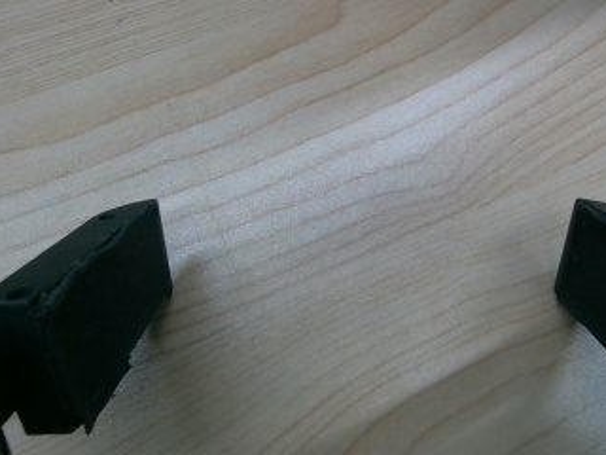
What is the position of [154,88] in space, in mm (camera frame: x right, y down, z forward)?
(-44, -41, 126)

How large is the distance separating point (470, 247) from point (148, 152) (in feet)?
0.295

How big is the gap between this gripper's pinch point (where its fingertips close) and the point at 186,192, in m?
0.051

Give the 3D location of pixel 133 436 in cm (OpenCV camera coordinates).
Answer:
(-3.6, 4.4, 9.0)

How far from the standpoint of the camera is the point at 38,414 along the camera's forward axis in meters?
0.062

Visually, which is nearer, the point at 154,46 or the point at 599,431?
the point at 599,431

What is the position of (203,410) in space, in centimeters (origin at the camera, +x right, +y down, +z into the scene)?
(-2.1, 4.0, 9.1)

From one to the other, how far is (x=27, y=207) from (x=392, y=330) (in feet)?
0.325

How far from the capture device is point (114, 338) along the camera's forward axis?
0.071m

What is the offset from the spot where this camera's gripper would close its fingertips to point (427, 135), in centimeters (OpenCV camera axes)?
(1.6, -2.8, 0.4)

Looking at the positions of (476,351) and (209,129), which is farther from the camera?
(209,129)

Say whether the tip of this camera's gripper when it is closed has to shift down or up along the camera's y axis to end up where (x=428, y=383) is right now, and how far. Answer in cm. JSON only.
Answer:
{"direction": "down", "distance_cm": 3.3}

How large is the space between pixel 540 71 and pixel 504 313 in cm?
7.8

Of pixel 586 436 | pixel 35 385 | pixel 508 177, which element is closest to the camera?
pixel 35 385

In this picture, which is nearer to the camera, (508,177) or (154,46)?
(508,177)

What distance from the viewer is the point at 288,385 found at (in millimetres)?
91

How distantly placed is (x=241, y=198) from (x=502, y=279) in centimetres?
6.9

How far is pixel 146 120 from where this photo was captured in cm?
12.1

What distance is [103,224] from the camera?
0.077m

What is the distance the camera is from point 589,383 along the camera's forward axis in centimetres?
8.6

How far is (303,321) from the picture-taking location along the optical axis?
0.097 meters

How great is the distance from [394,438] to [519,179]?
0.240ft

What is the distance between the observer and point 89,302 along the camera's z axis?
65 millimetres

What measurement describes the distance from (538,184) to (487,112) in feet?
0.085

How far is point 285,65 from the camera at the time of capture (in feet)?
0.414

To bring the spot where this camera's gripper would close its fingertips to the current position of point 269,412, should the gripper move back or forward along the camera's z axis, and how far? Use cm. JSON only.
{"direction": "back", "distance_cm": 2.1}

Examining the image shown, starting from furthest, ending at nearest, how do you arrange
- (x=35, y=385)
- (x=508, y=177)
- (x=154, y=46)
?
(x=154, y=46), (x=508, y=177), (x=35, y=385)
